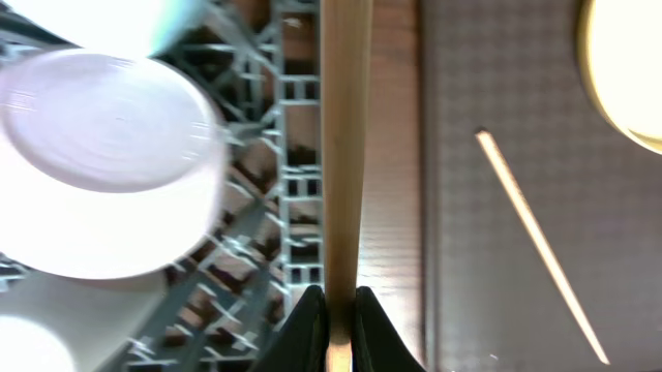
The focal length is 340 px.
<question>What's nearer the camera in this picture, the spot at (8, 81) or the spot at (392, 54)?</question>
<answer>the spot at (8, 81)</answer>
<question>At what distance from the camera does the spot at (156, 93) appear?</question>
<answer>16.4 centimeters</answer>
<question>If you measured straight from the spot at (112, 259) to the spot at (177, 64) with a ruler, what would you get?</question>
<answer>13.2 centimeters</answer>
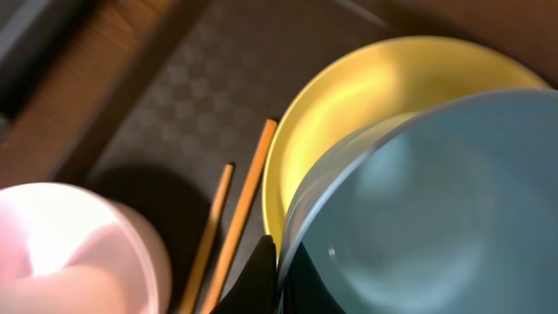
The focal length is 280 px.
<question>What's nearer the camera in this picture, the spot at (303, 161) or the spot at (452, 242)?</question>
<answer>the spot at (452, 242)</answer>
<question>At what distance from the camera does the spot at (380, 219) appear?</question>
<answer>12.2 centimeters</answer>
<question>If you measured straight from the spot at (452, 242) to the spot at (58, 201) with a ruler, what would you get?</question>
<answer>18.9 centimeters</answer>
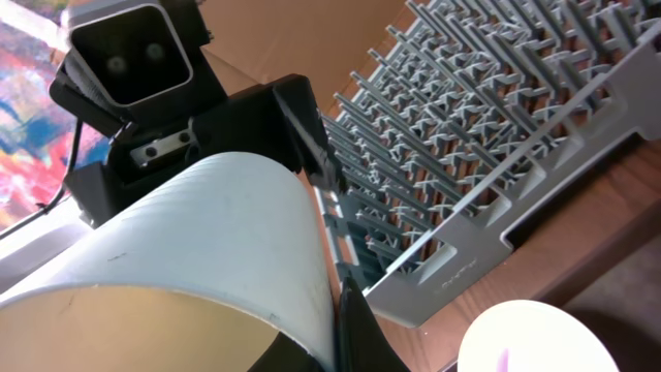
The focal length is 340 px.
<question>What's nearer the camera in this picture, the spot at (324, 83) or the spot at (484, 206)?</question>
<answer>the spot at (484, 206)</answer>
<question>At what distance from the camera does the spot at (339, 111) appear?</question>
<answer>86.4 centimeters</answer>
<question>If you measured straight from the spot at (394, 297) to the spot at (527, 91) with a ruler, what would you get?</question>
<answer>29.3 centimeters</answer>
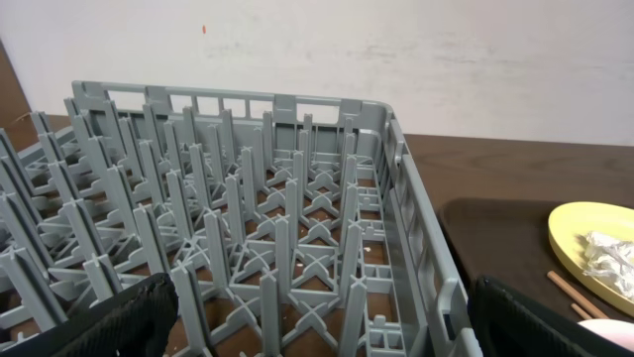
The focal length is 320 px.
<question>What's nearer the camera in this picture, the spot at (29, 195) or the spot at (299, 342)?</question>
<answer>the spot at (299, 342)</answer>
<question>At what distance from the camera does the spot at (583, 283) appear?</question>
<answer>30.8 centimeters</answer>
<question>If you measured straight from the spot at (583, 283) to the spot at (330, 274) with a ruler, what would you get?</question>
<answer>24.6 centimeters</answer>
